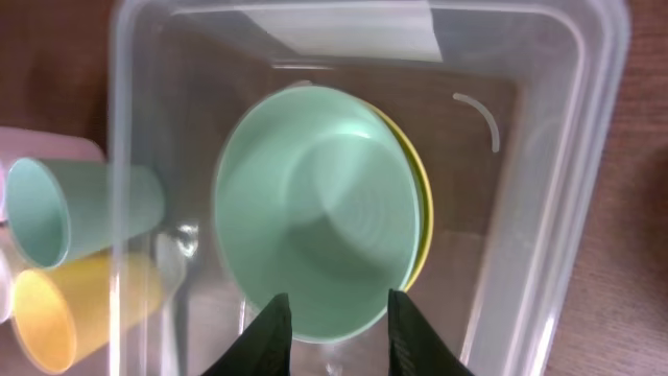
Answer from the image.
What's the tool-frame vertical offset between the gripper's line and the container seen at (527, 55)? Tell me briefly. -> 6.1 cm up in the tool frame.
Sideways distance, fingertips to the yellow cup seen at (61, 296)? Answer in a sentence. -> I'd say 18.5 cm to the left.
